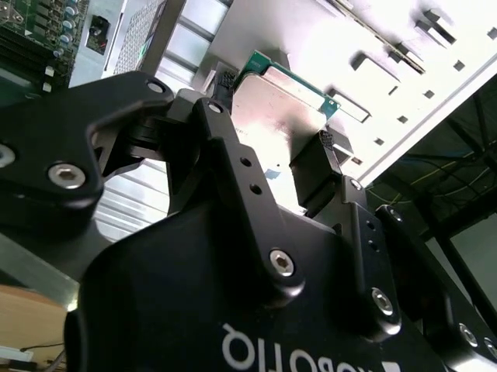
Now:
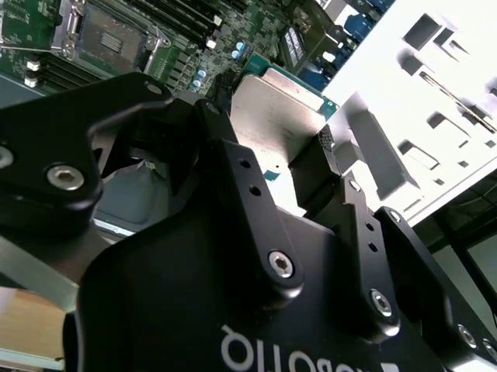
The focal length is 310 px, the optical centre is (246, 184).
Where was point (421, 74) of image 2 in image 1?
out of view
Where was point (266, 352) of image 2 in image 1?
on the gripper
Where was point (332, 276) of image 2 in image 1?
on the gripper
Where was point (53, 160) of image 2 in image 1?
on the gripper
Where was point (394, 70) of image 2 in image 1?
out of view
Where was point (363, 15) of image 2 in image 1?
out of view
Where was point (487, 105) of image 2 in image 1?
[415, 41]
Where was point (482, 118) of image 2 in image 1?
[407, 55]
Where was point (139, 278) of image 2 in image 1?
on the gripper
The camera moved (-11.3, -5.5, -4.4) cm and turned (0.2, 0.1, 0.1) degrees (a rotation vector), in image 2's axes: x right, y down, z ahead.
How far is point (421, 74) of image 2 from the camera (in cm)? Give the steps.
In image 1: out of view, so can't triangulate
Depth ≈ 33.2 cm
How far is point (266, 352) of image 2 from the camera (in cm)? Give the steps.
In image 1: it moves with the camera, so can't triangulate
Depth ≈ 6.1 cm
